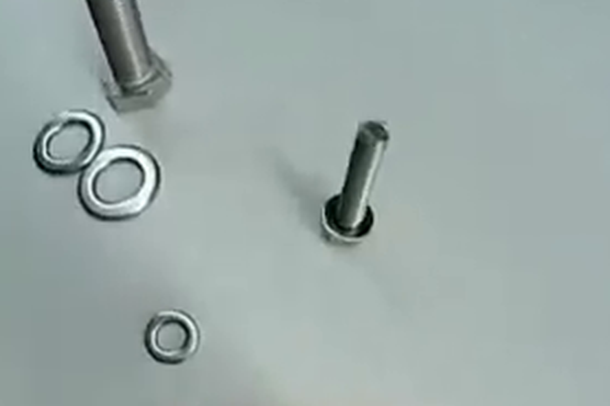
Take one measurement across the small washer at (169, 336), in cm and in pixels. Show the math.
Physical size ≈ 2.0 cm
Edge pixels: (143, 336), (198, 336)
Size in the image = 198 - 143 = 55 px
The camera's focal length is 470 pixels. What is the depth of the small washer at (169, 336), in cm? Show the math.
Depth = focal length × physical size / size in the image = 470 × 2.0 / 55 = 17.1 cm
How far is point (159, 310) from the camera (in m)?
0.164
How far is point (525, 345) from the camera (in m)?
0.149
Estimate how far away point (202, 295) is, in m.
0.166
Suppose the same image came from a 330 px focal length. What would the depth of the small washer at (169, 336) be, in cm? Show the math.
Depth = focal length × physical size / size in the image = 330 × 2.0 / 55 = 12.0 cm
